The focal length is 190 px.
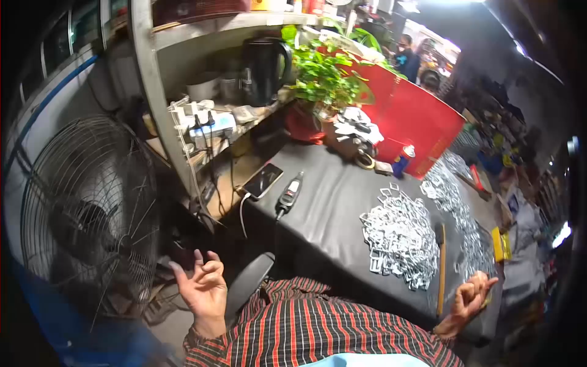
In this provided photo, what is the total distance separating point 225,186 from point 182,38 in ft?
2.166

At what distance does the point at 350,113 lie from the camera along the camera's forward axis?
734 mm

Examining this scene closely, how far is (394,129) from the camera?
68.5 centimetres

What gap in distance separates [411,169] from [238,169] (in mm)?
865

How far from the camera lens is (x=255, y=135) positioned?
108.5 cm

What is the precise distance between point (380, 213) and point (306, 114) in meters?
0.496

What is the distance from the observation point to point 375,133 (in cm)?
70.9

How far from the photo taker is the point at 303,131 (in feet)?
2.713

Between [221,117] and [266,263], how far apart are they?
0.487 metres

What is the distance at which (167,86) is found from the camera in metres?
0.605

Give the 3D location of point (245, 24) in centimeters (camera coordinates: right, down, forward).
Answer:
(-11.9, -39.8, 33.2)

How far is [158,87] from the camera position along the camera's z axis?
0.251 m

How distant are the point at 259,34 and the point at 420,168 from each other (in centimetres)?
102.1

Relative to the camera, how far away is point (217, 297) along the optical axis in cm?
26.4

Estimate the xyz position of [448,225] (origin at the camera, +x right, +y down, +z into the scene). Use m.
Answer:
(0.760, 0.202, 0.672)

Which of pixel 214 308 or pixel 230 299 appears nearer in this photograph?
pixel 214 308

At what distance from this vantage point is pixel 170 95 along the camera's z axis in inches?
24.06

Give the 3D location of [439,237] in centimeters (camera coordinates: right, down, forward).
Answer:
(65.0, 23.8, 62.3)

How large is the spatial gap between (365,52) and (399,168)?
1.802ft
